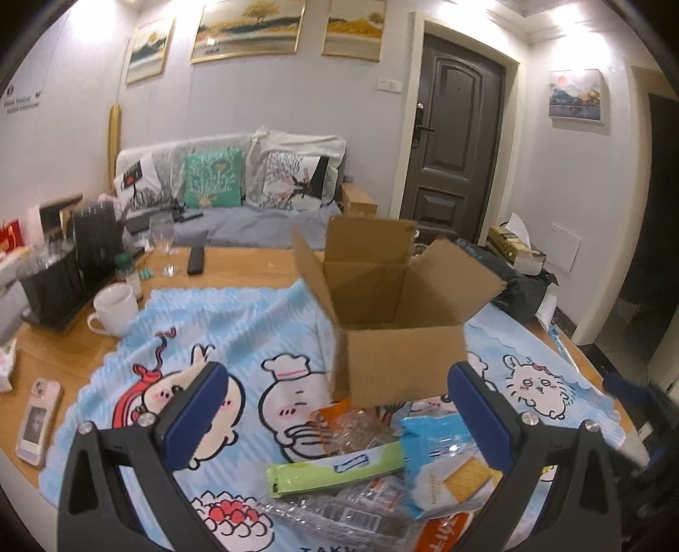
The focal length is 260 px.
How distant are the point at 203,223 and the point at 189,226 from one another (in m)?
0.08

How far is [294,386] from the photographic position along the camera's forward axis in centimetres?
30.8

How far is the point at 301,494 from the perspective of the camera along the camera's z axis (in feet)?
0.58

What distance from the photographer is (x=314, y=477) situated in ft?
0.60

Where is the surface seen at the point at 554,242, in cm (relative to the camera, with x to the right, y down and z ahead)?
(159.0, -33.3, 140.5)

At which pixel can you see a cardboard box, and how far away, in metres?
(399, 336), 0.243 metres

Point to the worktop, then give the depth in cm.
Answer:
[254,263], 60.0 cm

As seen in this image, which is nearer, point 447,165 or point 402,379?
point 402,379

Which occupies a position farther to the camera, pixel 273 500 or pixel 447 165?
pixel 447 165

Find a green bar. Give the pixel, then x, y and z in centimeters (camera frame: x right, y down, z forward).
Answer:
(335,466), at (-0.2, 15.9, 19.1)

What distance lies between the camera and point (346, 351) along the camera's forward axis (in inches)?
9.86

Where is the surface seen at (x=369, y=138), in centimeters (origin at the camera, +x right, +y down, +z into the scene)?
(21.5, -102.9, 157.6)

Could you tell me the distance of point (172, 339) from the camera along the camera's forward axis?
323 millimetres

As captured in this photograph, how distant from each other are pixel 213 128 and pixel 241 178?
478mm

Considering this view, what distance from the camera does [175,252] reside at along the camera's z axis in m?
0.61

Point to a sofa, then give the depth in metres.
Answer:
[249,224], 1.200 metres

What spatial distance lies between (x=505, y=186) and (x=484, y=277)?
212.5 cm

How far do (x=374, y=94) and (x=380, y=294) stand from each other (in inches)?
66.37

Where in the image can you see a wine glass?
[163, 237]

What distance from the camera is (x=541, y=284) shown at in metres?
0.47

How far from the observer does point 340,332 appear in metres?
0.24

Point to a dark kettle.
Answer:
(94, 246)

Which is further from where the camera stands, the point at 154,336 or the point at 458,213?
the point at 458,213
